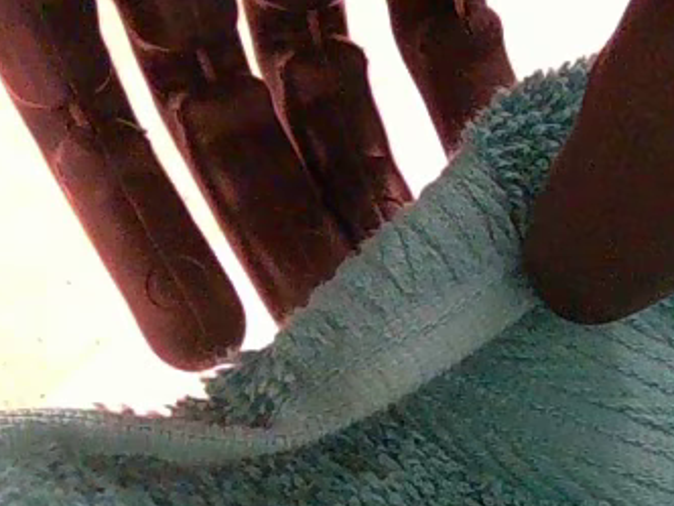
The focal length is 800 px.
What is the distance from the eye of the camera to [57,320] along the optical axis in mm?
608

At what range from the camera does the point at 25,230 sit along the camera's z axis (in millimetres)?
595

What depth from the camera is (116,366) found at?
55.4 centimetres

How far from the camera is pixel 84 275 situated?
0.61 m

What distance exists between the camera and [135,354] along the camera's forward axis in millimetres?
550
